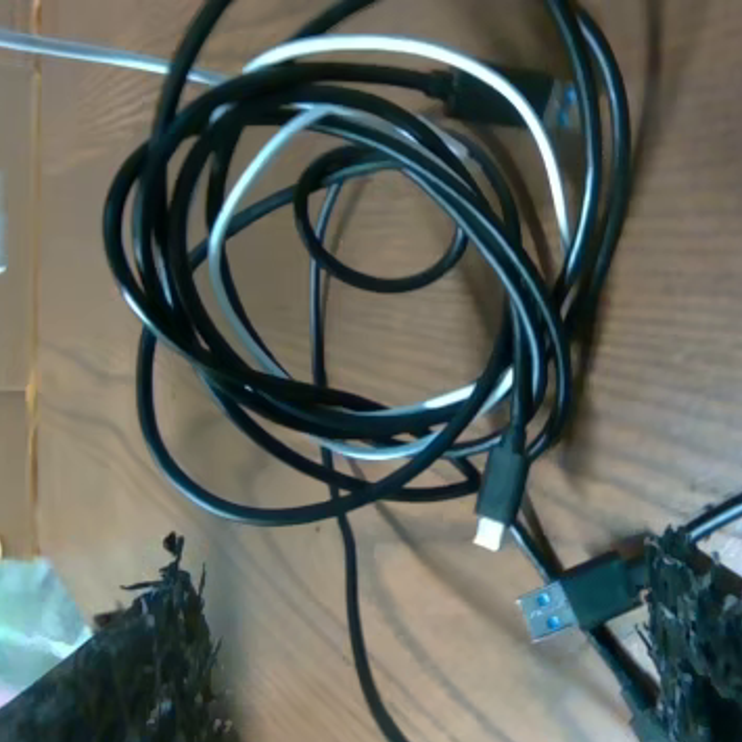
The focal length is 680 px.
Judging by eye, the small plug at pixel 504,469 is 18.2 cm from the camera.
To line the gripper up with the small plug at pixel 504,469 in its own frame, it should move 2.7 cm right and 2.8 cm down.
